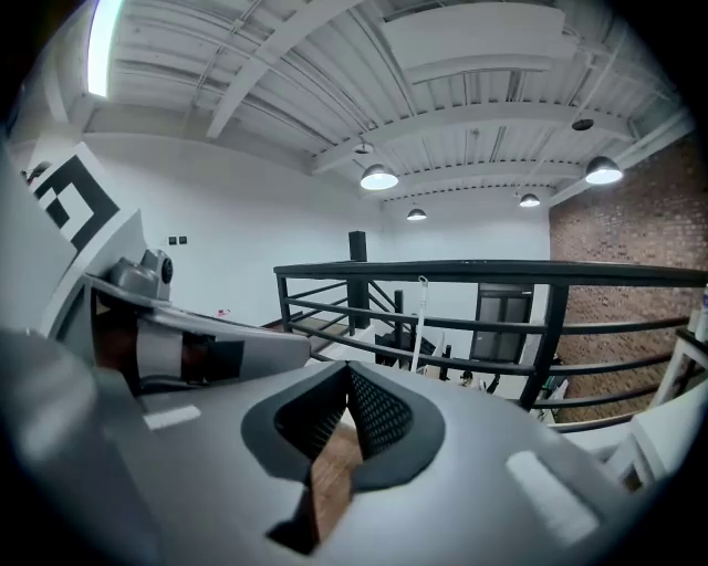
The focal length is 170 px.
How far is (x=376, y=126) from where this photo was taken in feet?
6.698

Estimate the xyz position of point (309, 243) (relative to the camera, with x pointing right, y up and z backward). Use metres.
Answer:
(-0.786, 0.648, -3.001)

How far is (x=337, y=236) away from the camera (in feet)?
12.092

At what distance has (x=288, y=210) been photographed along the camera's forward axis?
8.370ft

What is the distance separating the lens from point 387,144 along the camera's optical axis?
2.098 m

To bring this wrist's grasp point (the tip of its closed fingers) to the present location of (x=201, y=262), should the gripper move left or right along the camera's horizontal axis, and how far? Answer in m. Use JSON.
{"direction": "left", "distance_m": 1.770}

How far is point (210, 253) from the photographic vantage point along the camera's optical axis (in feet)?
5.489

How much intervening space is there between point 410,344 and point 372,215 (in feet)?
13.528

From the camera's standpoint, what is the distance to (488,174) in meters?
2.746

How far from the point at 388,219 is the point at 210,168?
5464 mm

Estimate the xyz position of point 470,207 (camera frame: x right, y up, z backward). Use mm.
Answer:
(3789, 2284, -4446)

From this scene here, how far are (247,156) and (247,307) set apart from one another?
2169mm

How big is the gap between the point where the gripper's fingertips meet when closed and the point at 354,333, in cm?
190.2

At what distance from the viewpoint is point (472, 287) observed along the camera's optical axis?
4.749 meters

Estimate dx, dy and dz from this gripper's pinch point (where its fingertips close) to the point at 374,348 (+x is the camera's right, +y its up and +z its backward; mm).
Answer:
(116, -284, -659)

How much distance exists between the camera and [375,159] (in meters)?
3.078

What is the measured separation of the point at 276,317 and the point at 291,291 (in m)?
0.513

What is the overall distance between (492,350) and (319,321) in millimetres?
6235

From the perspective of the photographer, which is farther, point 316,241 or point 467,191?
point 467,191

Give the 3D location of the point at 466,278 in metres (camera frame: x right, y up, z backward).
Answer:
(0.386, 0.003, -0.501)

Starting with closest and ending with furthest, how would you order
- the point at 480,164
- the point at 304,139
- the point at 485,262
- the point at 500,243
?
the point at 485,262 < the point at 304,139 < the point at 480,164 < the point at 500,243

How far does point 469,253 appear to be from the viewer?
468.3 centimetres

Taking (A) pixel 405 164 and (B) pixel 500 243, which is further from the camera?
(B) pixel 500 243

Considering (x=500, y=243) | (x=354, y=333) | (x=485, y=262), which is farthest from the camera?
(x=500, y=243)

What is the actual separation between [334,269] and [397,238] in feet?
18.057

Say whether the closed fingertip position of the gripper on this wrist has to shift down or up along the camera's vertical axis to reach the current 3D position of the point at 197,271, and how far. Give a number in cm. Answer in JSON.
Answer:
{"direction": "up", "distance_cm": 14.0}
